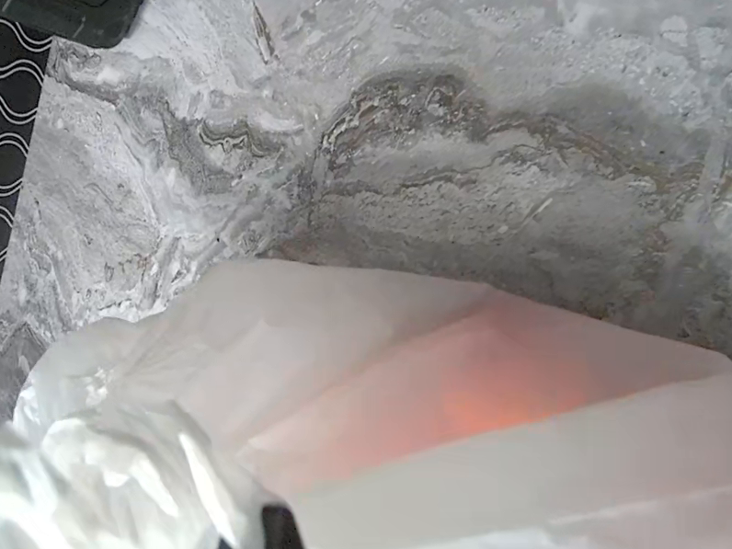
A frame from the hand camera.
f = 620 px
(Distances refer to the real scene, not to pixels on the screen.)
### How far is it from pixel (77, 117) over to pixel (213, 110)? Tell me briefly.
Looks like 18.3 cm.

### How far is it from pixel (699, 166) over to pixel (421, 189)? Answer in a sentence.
I get 14.6 cm.

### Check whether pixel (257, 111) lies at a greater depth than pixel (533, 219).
yes

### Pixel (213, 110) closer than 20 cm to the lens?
no

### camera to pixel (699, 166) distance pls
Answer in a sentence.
I'd estimate 33.5 cm.

